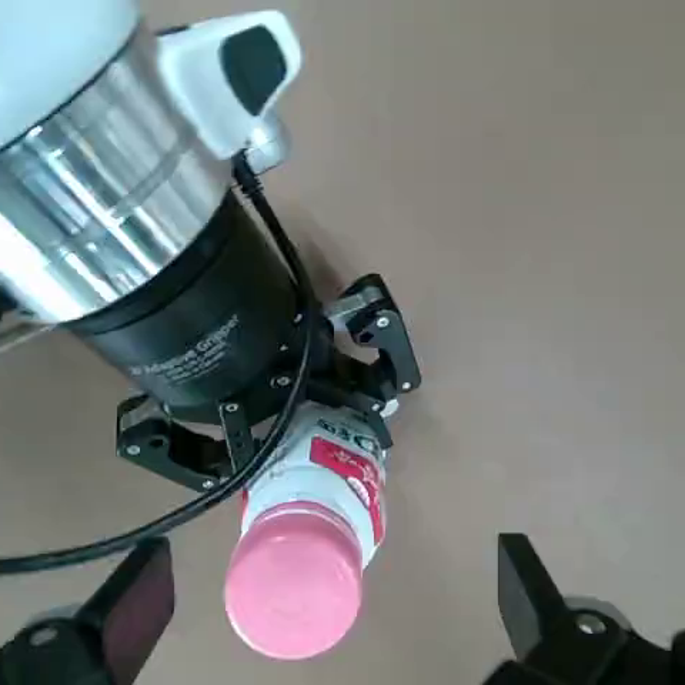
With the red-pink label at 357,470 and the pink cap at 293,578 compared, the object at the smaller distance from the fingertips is the pink cap.
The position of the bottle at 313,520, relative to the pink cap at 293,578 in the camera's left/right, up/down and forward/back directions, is 0.5cm to the right, 1.4cm up and 1.0cm forward.
